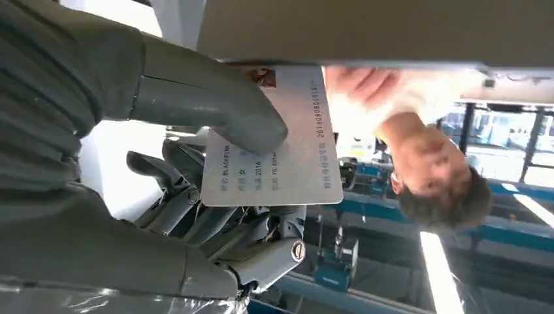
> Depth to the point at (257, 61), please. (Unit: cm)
around 14.2 cm
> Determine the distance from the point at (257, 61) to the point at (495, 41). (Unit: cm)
around 10.0 cm
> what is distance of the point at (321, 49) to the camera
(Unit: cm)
around 13.1 cm
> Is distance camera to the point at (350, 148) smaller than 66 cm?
no
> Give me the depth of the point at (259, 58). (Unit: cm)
around 14.1 cm
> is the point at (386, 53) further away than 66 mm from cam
yes
